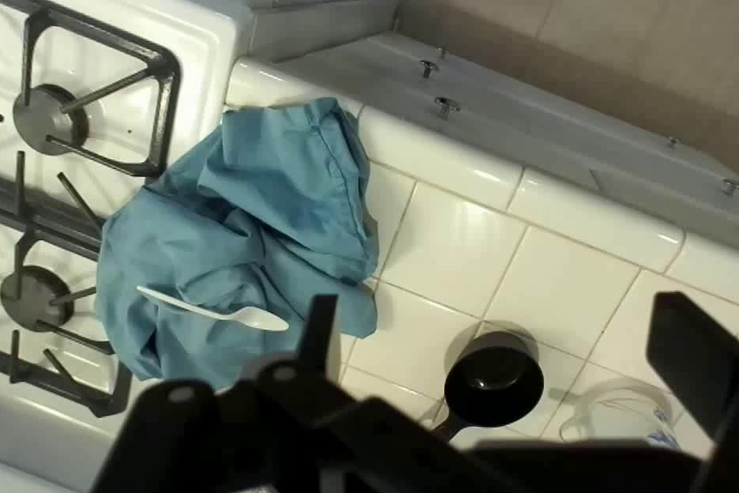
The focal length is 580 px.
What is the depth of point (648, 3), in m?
1.386
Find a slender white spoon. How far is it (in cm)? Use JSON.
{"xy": [253, 318], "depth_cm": 55.2}
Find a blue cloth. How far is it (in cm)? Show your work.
Pixel: (276, 192)
Endpoints: (96, 265), (376, 230)
Size in pixels = sqrt((376 - 96)^2 + (265 - 230)^2) = 282 px
Real size ≈ 28.1 cm
Distance from the camera = focal length * real size / size in pixels = 580 * 28.1 / 282 = 57.8 cm
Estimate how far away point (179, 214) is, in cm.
51.1
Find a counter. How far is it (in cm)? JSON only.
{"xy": [457, 248], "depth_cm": 57.3}
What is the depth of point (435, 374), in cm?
62.0
